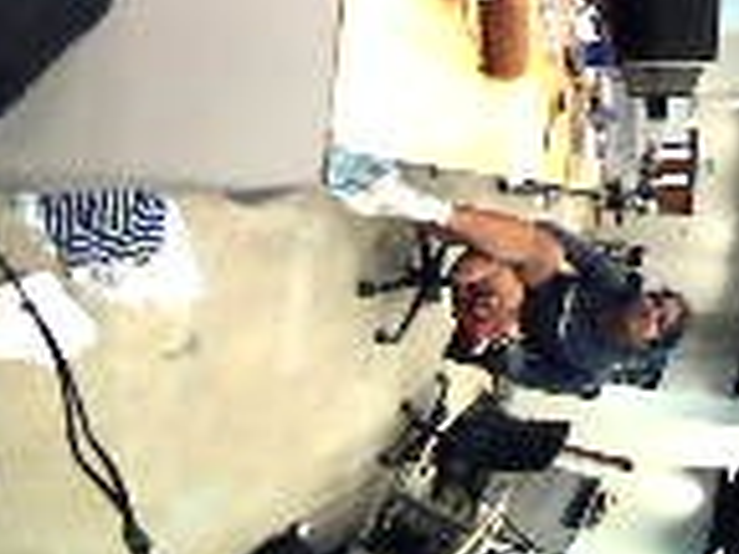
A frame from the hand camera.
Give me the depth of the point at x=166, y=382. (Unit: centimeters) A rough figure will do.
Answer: 119
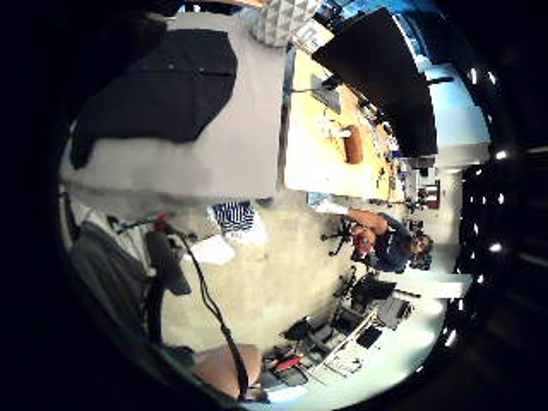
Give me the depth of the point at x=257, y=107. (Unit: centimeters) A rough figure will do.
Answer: 34
